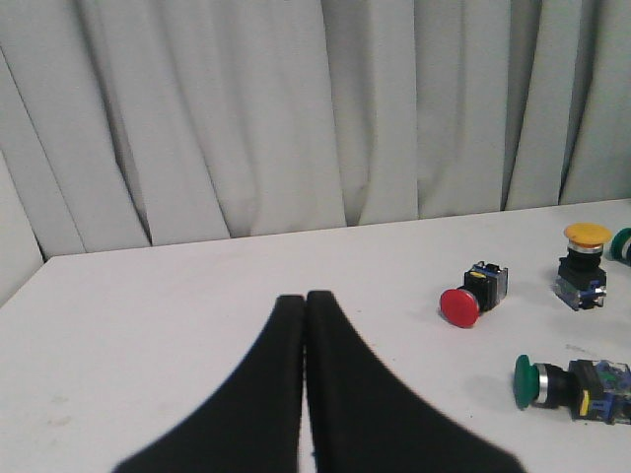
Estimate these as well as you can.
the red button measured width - 4.0 cm
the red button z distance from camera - 47.7 cm
